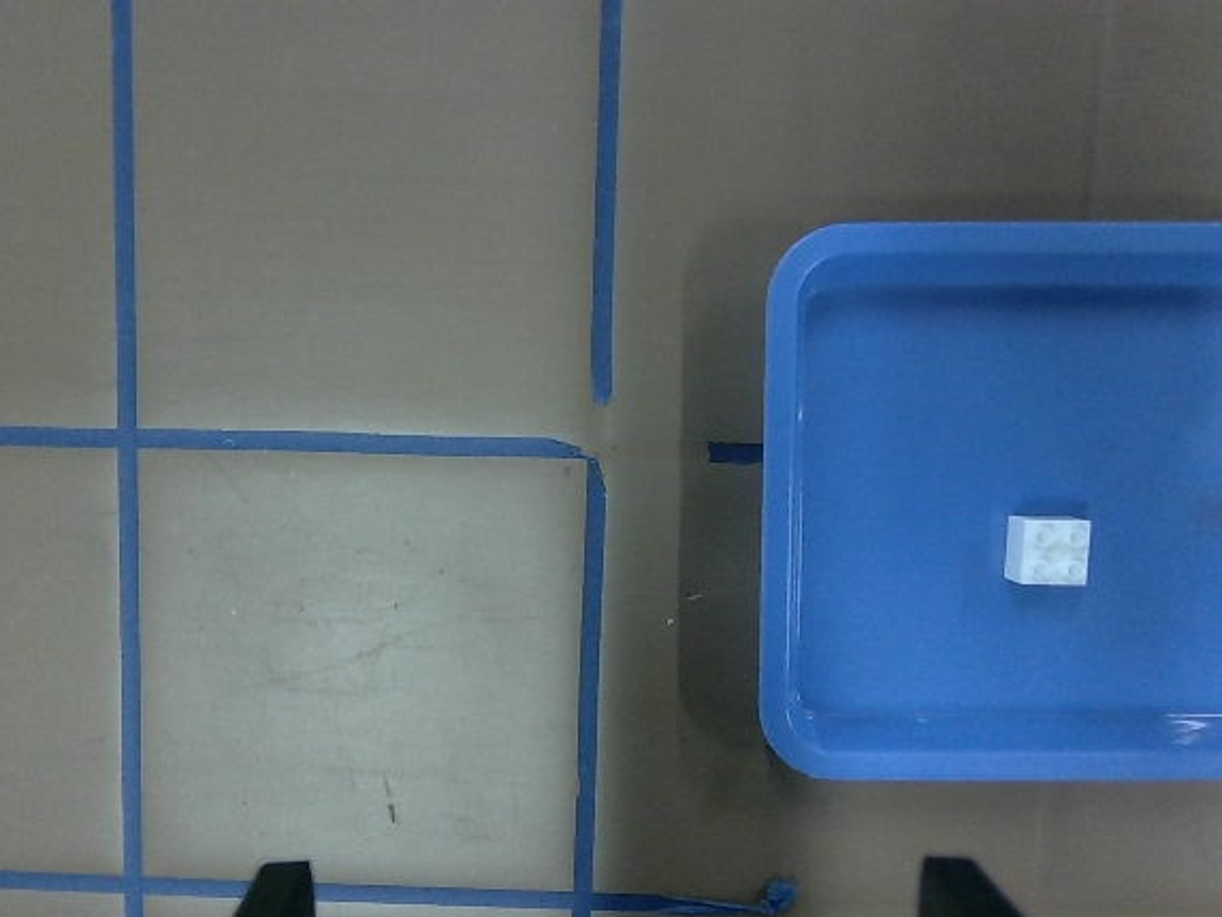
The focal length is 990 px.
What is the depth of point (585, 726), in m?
0.52
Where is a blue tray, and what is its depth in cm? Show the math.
Pixel: (973, 374)
Endpoints: (990, 224), (990, 777)
Size in pixels = 777 − 224 = 553 px
True size ≈ 26.2 cm
Depth = focal length × true size ÷ size in pixels = 990 × 26.2 ÷ 553 = 46.9 cm
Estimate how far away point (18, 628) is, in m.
0.52
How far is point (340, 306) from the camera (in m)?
0.50
